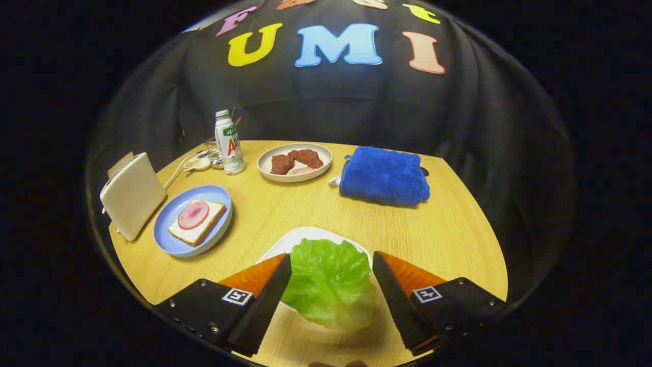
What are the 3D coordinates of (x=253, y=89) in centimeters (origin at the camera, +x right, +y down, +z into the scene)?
(-35.1, -52.5, 56.7)

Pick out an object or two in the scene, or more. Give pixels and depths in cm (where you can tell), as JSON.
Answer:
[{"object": "wooden counter", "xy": [448, 234], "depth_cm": 24.4}, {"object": "upright white bottle", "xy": [228, 143], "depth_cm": 36.3}, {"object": "spoon", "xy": [196, 163], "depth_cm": 44.9}, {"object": "white tray", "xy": [285, 247], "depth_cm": 22.2}, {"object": "blue plate", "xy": [168, 239]}, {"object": "beige plate", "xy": [265, 165], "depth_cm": 44.1}]

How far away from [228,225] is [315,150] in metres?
0.353

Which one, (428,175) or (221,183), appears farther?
(428,175)

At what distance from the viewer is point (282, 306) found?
145 millimetres

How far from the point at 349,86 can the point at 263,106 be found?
0.390 meters

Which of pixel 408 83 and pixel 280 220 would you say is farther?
pixel 408 83

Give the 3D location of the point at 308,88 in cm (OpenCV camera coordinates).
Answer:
(-9.1, -47.1, 55.3)

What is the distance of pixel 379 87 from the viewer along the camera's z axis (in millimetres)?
506

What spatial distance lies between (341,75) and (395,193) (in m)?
0.557

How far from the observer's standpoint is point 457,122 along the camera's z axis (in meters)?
0.519

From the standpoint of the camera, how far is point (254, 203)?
320 millimetres

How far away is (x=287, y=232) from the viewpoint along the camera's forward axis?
26.0 cm

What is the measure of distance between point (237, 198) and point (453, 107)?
0.862 metres

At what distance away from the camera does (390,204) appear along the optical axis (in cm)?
32.2

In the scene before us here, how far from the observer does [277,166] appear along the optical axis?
0.410m

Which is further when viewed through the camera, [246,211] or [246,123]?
[246,123]

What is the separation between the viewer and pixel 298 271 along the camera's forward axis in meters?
0.168
